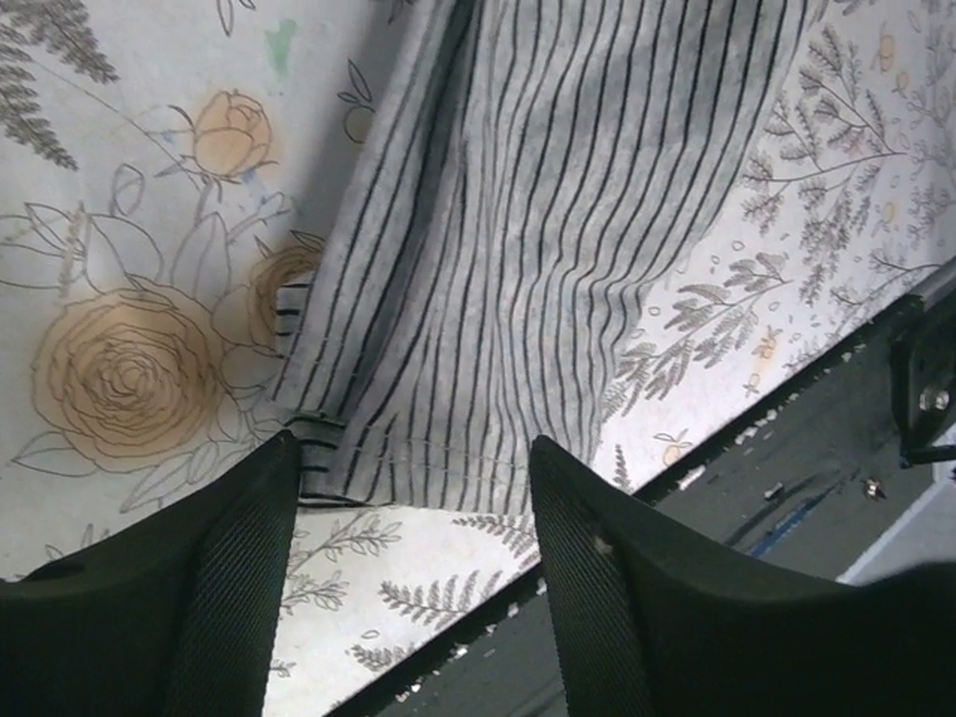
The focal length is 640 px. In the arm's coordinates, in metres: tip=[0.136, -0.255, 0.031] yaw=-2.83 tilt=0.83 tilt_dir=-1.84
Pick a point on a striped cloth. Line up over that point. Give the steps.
Striped cloth: pixel (574, 111)
Going straight down, the gripper lands at: (380, 425)
Gap right in the image ≈ 0.053 m
Gap up in the image ≈ 0.080 m
Image right, in the arm's axes = (cos(yaw), sin(yaw)) = (cos(-2.83), sin(-2.83)) = (-0.952, -0.307)
Image up, in the arm's axes = (-sin(yaw), cos(yaw)) = (0.307, -0.952)
Move = gap right × image right + gap up × image up = 0.053 × (-0.952, -0.307) + 0.080 × (0.307, -0.952) = (-0.026, -0.092) m
Goal = tip + move = (0.136, -0.255) + (-0.026, -0.092) = (0.110, -0.347) m
Length of the move = √((-0.026)² + (-0.092)²) = 0.096 m
Lined up before the move (within 0.02 m)? 0.096 ≥ 0.02, so no
